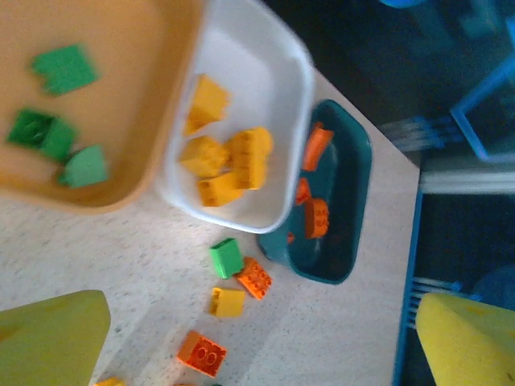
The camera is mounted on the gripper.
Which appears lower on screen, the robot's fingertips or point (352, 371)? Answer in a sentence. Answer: In the shot, point (352, 371) appears lower than the robot's fingertips.
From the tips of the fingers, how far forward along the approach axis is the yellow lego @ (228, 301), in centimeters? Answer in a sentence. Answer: Projected onto the approach axis, the distance from the fingertips to the yellow lego @ (228, 301) comes to 20.5 centimeters.
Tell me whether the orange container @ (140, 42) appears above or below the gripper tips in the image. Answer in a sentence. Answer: The orange container @ (140, 42) appears above the gripper tips in the image.
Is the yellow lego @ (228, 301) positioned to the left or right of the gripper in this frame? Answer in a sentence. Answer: In the photo, the yellow lego @ (228, 301) is found to the left of the gripper.
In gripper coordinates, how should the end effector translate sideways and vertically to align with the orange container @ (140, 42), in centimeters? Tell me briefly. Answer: Shift 12.4 centimeters left and 6.6 centimeters up.
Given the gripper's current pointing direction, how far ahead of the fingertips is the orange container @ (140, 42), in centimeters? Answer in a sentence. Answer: In the pointing direction, the distance still to close between the jaws and the orange container @ (140, 42) is 27.8 centimeters.
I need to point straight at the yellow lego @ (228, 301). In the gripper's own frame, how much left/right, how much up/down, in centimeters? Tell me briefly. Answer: You'd move 4.0 centimeters left and 21.3 centimeters down.
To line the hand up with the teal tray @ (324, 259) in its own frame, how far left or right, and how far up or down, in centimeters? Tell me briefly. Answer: Move 9.8 centimeters right and 24.3 centimeters down.
